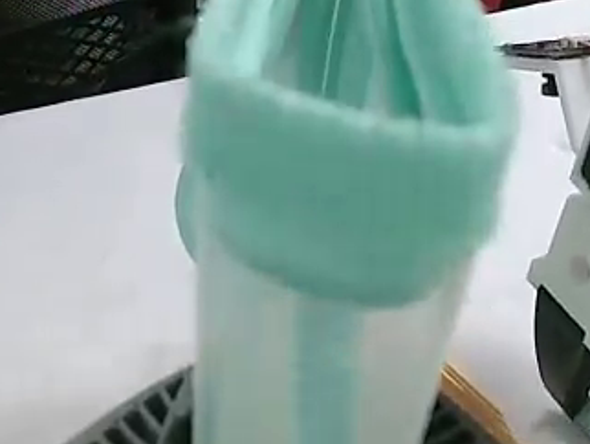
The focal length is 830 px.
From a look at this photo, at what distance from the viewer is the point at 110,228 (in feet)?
1.271

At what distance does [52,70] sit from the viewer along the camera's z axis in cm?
72.3

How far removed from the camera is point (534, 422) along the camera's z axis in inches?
12.18

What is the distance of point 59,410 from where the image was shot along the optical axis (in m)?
0.301

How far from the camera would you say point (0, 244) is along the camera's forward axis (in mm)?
373

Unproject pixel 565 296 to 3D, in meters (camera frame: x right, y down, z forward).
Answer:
(0.083, 0.023, 0.259)

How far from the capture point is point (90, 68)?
747 millimetres

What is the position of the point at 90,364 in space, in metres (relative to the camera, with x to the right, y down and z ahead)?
(-0.080, 0.055, 0.319)

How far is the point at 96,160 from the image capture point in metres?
0.431

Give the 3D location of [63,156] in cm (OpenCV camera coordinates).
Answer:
(-12.2, -3.4, 43.1)

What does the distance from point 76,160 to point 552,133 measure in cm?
27.2

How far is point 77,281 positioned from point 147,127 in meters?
0.130

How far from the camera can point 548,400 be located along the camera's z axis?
0.318m

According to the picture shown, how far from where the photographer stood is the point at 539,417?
0.311 metres
